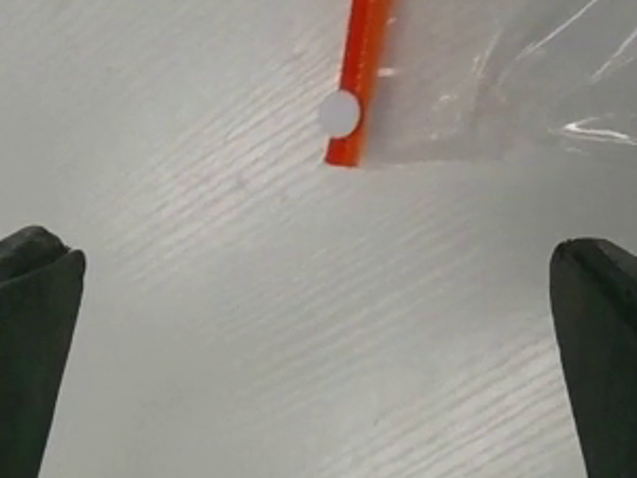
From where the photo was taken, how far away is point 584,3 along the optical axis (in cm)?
29.8

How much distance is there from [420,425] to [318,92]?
0.12 m

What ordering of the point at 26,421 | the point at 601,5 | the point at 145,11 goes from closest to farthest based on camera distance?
the point at 26,421
the point at 601,5
the point at 145,11

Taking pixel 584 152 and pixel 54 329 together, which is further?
pixel 584 152

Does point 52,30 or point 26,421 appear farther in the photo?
point 52,30

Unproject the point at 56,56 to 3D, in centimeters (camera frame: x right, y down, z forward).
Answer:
(-10.2, -7.1, 35.2)

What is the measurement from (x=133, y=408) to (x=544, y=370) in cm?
15.7

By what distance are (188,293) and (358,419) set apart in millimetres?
79

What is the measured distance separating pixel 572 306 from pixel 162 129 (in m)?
0.23

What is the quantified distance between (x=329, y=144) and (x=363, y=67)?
29 millimetres

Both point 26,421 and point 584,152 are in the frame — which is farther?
point 584,152

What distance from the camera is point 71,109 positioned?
0.35 metres

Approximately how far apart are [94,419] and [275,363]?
80mm

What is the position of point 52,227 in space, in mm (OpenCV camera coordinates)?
(-104, -5, 363)

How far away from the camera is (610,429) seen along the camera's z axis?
126 mm

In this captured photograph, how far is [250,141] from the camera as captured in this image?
0.34m

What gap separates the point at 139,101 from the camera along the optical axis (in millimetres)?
346

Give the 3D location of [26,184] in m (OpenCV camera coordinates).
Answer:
(-0.115, -0.022, 0.363)

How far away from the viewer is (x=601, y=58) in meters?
0.30

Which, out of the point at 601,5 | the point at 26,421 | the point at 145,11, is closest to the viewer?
the point at 26,421

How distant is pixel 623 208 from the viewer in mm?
306

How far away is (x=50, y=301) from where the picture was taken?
14.2cm

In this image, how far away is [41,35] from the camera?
0.35 m
